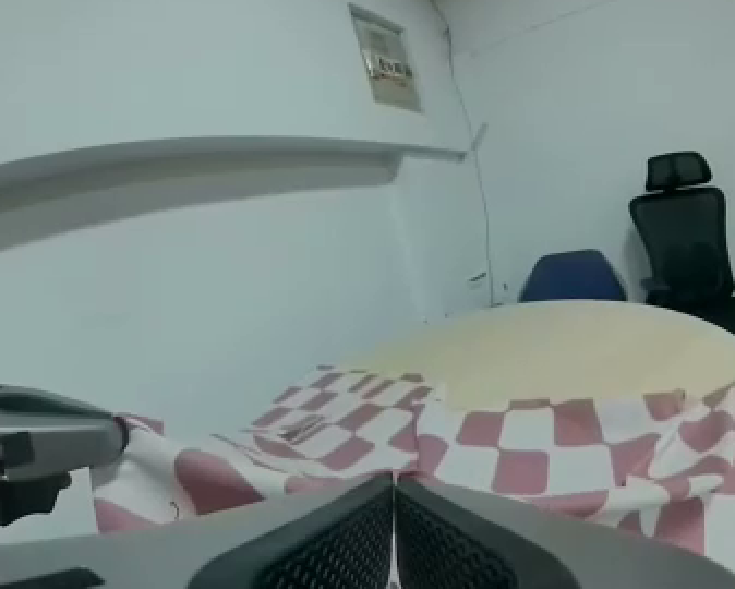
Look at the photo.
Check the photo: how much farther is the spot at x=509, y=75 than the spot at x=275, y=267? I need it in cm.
Around 45.8 cm, I think.
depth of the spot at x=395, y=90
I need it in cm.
The camera is 141.8 cm from the spot at x=395, y=90.
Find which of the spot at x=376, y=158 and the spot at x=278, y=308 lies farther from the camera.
That would be the spot at x=376, y=158.
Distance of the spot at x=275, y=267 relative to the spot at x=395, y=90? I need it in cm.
Close to 100.3 cm.
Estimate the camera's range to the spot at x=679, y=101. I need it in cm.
Depth: 107.5 cm.
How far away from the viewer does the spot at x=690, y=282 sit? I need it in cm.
114.4 cm.
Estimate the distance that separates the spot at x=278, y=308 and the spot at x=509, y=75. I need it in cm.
Around 174.8 cm.
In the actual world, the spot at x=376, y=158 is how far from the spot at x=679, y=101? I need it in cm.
~153.6 cm
